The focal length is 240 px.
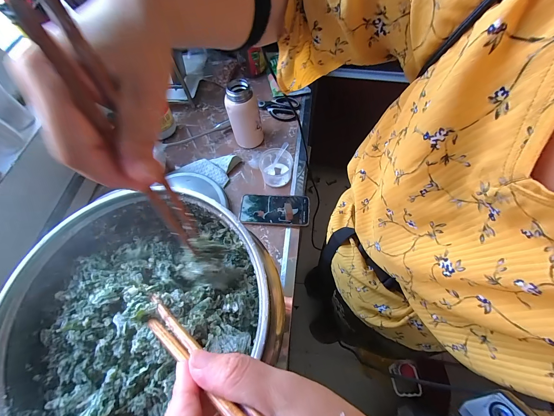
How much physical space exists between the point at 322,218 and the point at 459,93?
4.425 ft

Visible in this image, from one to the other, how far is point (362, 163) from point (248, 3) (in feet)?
0.693

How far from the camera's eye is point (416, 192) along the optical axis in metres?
0.223

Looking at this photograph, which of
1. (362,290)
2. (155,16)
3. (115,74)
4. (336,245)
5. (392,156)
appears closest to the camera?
(115,74)

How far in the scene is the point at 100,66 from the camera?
123 millimetres

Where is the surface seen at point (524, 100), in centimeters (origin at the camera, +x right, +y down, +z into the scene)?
(14.4, -6.2, 14.2)

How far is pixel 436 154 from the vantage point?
0.193 meters

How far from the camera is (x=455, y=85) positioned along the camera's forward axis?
0.159m

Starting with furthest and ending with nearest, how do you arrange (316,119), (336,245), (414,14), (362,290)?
(316,119)
(336,245)
(362,290)
(414,14)

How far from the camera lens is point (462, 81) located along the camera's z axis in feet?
0.514

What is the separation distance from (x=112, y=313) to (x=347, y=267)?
324 mm

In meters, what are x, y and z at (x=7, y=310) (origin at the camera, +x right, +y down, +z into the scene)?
(-0.257, 0.098, 0.233)

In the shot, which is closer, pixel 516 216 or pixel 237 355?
pixel 237 355

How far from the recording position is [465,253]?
0.668 ft

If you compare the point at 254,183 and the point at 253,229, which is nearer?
the point at 253,229

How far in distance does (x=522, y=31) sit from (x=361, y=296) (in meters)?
0.354

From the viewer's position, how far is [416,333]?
0.375 m

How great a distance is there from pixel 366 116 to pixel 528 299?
4.576 ft

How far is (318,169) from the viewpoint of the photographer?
1528mm

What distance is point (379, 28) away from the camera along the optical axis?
23.1 cm

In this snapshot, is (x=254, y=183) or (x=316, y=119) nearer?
(x=254, y=183)

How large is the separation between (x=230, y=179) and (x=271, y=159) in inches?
4.66

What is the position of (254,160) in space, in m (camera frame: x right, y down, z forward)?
(-0.060, -0.128, 0.660)
